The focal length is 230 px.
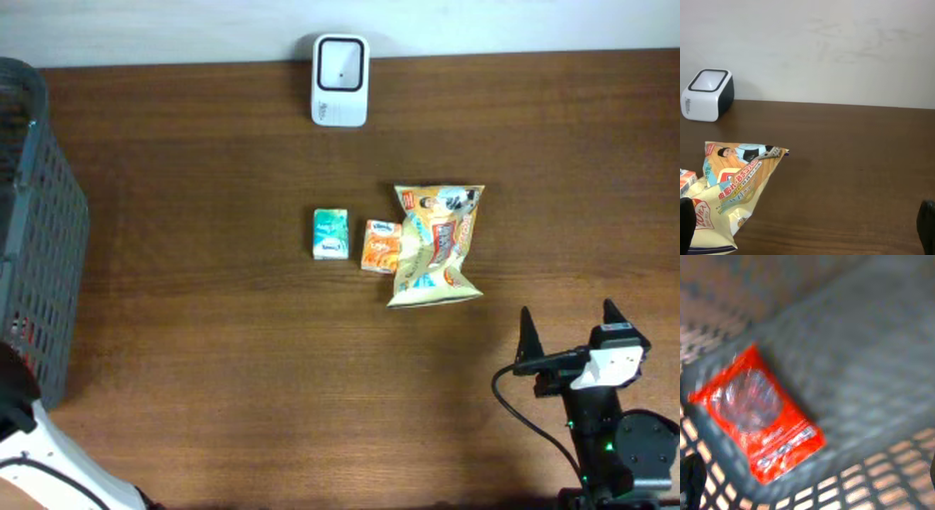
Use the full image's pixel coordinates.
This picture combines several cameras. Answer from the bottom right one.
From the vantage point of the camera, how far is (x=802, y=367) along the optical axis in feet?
1.013

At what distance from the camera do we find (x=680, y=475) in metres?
0.081

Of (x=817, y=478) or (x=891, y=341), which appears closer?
(x=891, y=341)

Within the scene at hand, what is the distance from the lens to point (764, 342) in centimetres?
30.7

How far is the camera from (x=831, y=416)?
12.46 inches

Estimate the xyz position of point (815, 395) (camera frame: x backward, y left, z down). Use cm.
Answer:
(-31.4, -1.1, 1.8)

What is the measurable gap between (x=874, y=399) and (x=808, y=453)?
4.60 inches

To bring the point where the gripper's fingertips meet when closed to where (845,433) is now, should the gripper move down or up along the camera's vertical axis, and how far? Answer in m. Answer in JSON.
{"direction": "down", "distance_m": 0.037}

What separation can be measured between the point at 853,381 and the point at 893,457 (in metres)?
0.109

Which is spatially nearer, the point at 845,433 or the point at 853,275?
the point at 853,275

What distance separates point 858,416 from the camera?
31.3 centimetres

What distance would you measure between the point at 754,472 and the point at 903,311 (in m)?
0.290

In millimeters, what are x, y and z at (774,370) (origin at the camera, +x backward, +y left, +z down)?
(-313, 44, -17)

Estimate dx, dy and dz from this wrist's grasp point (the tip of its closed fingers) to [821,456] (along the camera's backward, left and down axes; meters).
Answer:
(-0.231, -0.016, 0.071)

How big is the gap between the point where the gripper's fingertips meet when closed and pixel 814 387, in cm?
21.9

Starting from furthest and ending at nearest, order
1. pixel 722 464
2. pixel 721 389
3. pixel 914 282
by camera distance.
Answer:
pixel 722 464
pixel 721 389
pixel 914 282

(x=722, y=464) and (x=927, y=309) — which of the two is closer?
(x=927, y=309)

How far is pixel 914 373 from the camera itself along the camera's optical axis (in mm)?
298

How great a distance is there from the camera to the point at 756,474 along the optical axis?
1.049 ft

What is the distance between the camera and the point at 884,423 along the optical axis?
31.2 cm

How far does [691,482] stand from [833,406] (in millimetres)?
240

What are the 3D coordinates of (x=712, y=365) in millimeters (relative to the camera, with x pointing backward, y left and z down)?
(-314, 125, -22)

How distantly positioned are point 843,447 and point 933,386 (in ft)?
0.488

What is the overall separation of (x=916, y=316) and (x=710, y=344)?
257mm

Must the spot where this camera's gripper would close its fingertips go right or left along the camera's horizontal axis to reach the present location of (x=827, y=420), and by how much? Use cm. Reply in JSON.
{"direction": "right", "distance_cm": 2.3}

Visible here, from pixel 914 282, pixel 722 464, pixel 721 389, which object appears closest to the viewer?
pixel 914 282

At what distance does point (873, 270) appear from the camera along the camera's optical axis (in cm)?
27.6
